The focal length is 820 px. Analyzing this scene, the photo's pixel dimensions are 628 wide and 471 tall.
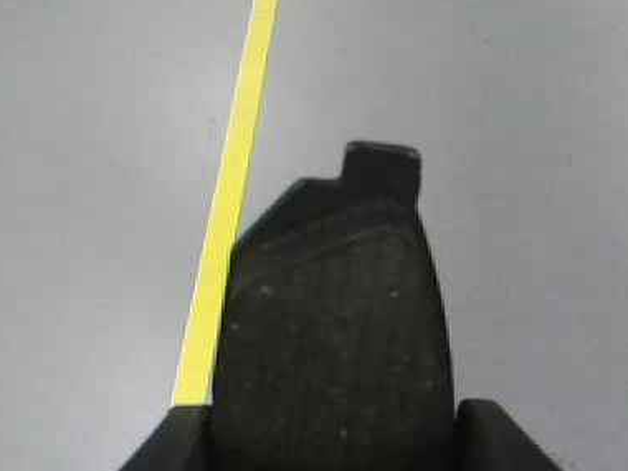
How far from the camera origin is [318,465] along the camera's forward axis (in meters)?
0.12

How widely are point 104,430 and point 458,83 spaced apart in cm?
92.1

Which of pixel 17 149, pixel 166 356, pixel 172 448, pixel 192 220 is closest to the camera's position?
pixel 172 448

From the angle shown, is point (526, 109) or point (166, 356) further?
point (526, 109)

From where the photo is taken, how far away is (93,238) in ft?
4.79

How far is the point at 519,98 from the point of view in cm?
156.6

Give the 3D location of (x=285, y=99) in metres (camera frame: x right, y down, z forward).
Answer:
(-0.056, -0.267, 1.620)

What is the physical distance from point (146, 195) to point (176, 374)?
0.38 m

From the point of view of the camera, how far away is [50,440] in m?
1.24

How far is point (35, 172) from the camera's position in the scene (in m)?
1.57

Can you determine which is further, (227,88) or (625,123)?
(227,88)

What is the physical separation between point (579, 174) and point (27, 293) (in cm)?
98.1

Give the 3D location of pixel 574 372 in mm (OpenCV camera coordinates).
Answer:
(393, 208, 1221)

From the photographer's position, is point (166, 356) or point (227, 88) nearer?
point (166, 356)

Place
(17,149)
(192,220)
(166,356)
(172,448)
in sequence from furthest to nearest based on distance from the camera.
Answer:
(17,149) → (192,220) → (166,356) → (172,448)

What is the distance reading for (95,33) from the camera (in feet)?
5.89

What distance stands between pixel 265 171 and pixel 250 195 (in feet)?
0.21

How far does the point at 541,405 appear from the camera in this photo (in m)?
1.19

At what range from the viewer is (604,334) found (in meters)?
1.25

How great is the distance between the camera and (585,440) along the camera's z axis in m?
1.16

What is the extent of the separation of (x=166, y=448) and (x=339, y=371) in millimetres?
27

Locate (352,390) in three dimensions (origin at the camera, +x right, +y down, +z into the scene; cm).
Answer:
(0.6, 2.2, 11.5)

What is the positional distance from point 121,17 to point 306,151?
0.59 metres
